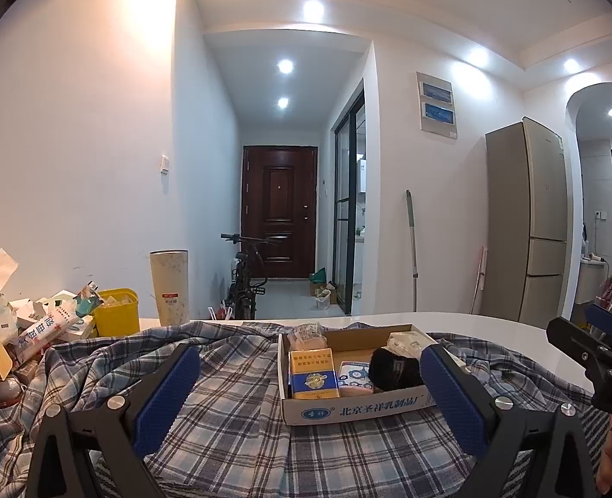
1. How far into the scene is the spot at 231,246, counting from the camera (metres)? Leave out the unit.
3.43
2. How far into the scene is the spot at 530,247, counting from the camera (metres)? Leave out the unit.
1.28
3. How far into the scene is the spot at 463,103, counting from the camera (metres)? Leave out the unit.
1.62
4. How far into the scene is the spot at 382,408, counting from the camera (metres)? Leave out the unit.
0.25
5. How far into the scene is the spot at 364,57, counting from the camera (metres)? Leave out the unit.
1.75
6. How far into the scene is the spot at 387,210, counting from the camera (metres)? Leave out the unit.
1.64
